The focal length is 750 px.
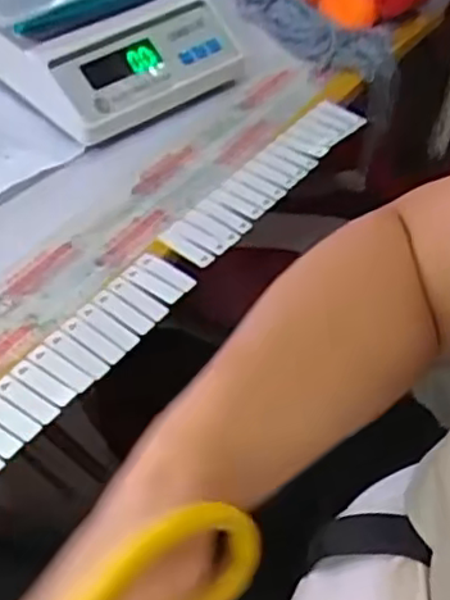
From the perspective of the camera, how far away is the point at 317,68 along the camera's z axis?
78.2 cm

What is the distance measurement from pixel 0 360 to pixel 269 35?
1.508ft

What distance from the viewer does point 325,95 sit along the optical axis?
30.12 inches

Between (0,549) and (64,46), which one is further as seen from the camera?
(64,46)

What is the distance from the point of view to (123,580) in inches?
8.65

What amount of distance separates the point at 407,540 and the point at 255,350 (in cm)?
12.9

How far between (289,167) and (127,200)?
14.3 centimetres

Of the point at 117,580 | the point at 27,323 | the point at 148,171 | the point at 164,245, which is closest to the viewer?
the point at 117,580

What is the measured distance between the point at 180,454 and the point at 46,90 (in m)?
0.460

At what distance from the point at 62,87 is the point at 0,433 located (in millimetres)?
321

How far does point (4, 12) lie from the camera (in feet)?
2.105

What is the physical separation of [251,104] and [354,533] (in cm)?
46.7

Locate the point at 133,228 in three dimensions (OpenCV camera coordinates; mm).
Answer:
(-73, -55, 611)

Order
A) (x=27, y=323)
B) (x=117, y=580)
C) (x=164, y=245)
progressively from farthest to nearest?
(x=164, y=245), (x=27, y=323), (x=117, y=580)

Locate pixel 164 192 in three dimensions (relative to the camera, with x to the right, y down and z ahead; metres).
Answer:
(-0.050, -0.087, 0.643)

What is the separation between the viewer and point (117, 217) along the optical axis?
2.028 feet

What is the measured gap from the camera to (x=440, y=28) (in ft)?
2.955

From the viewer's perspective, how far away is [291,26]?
2.637 ft

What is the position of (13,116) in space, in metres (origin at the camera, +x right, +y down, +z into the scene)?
(-0.184, -0.156, 0.680)

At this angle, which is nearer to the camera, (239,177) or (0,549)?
(0,549)

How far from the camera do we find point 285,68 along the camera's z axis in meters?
0.779

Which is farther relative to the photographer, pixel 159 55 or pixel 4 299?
pixel 159 55

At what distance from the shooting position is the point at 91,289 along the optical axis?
1.868ft
